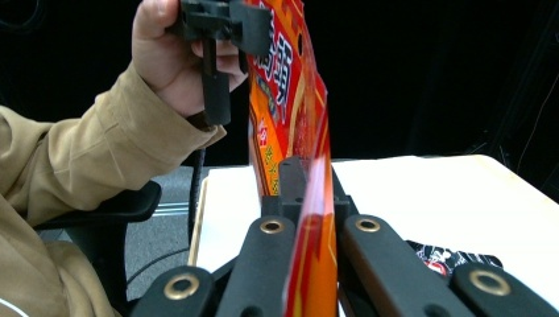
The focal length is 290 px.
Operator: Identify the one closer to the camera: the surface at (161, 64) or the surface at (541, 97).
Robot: surface at (161, 64)
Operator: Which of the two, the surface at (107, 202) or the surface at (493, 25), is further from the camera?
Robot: surface at (493, 25)
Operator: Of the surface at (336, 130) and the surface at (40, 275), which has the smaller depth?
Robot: surface at (40, 275)
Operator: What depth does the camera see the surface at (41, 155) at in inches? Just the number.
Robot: 13.9
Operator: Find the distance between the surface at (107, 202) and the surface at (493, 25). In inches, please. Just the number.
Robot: 56.0
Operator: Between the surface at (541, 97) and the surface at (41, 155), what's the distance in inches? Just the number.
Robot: 62.4
